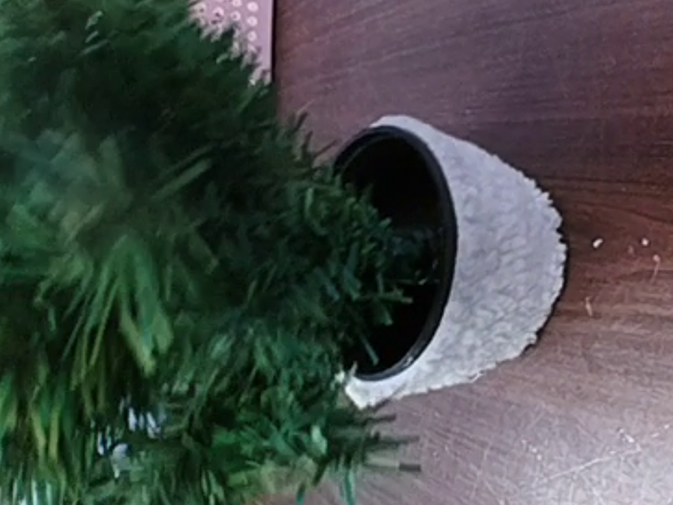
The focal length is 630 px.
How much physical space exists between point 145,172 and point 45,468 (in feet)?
0.254

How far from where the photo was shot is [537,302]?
23.1cm

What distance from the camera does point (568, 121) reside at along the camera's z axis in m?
0.239

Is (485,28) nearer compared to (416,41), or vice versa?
(485,28)

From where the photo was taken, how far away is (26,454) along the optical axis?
0.455 ft

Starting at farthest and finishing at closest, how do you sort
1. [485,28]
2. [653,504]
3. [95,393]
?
1. [485,28]
2. [653,504]
3. [95,393]

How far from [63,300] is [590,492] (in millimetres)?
196

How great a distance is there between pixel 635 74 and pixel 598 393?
12.2 cm

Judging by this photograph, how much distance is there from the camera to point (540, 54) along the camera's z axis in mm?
253

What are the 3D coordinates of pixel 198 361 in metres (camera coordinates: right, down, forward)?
(-0.035, 0.027, 0.153)

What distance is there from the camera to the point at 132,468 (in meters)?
0.152

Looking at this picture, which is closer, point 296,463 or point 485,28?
point 296,463

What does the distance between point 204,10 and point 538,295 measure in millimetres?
369

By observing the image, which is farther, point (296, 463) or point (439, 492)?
point (439, 492)

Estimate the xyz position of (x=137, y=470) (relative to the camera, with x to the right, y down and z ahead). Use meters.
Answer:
(-0.053, 0.056, 0.153)

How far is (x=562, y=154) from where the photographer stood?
24.1 centimetres

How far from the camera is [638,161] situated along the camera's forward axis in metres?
0.208

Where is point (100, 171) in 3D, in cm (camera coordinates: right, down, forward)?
(-5.5, -1.8, 13.8)

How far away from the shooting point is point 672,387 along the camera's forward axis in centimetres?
19.1

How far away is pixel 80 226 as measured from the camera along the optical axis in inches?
5.28

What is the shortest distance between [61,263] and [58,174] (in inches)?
0.78

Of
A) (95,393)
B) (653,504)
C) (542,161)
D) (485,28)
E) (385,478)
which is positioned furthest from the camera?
(385,478)

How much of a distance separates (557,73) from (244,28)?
1.048 ft
